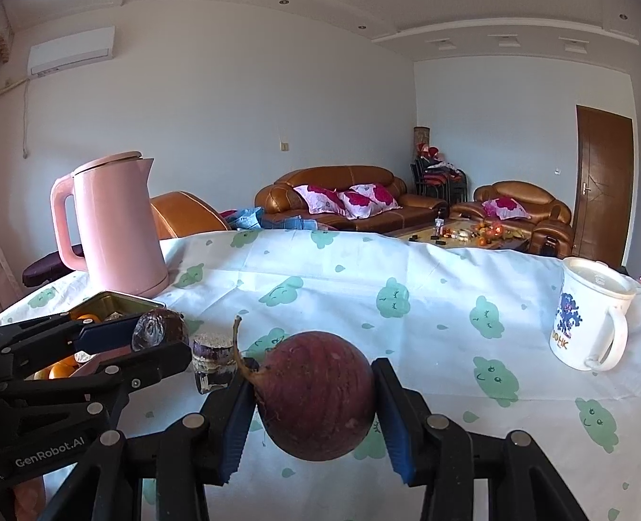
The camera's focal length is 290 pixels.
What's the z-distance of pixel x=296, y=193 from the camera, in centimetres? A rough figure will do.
The camera sees pixel x=296, y=193 at a depth of 265 centimetres.

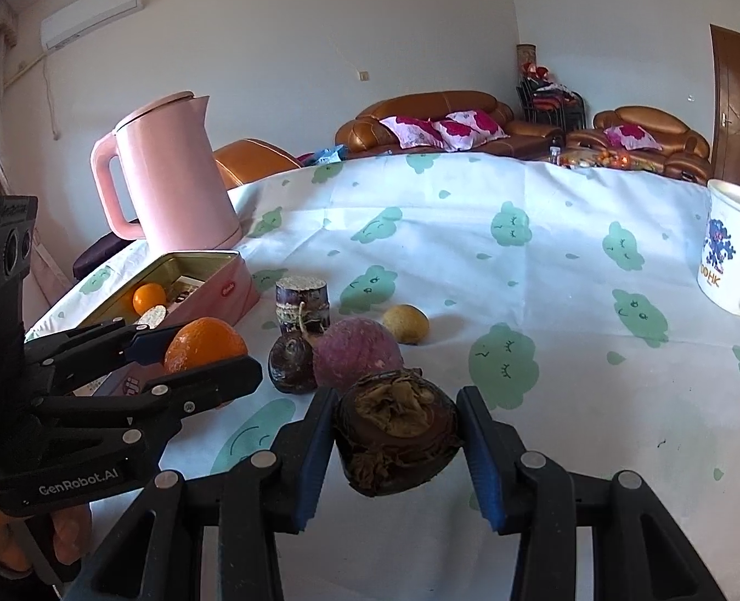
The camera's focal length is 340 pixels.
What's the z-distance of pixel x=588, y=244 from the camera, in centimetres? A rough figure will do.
The camera sees pixel x=588, y=244 at a depth of 28 centimetres.

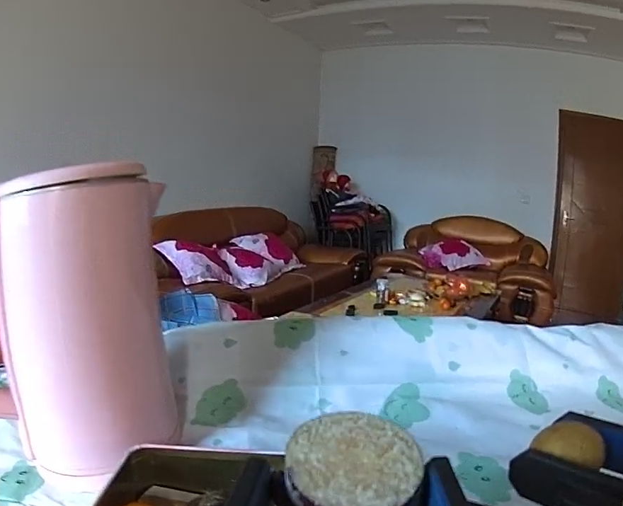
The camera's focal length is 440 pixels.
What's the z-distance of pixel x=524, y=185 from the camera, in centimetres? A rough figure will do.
The camera sees pixel x=524, y=185 at a depth of 397 centimetres.

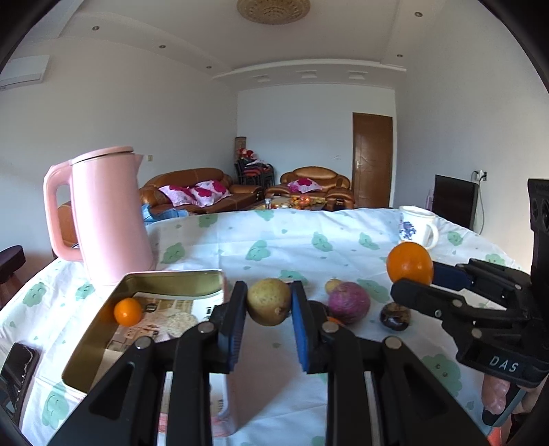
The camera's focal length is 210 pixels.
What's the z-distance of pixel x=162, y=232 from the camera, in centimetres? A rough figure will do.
The camera sees pixel x=162, y=232 at a depth of 42 centimetres.

